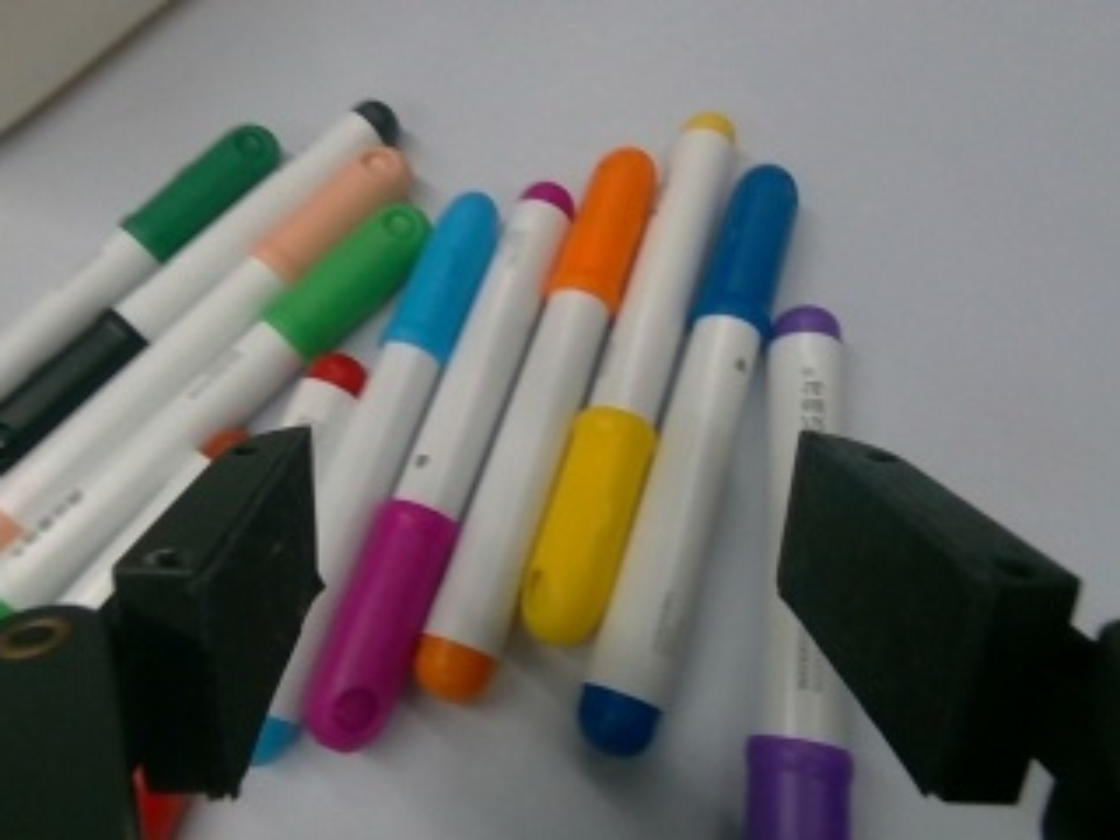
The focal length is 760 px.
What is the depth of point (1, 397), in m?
0.188
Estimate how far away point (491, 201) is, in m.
0.188
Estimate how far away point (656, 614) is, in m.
0.140
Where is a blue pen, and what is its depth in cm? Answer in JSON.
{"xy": [421, 334], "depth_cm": 17.2}
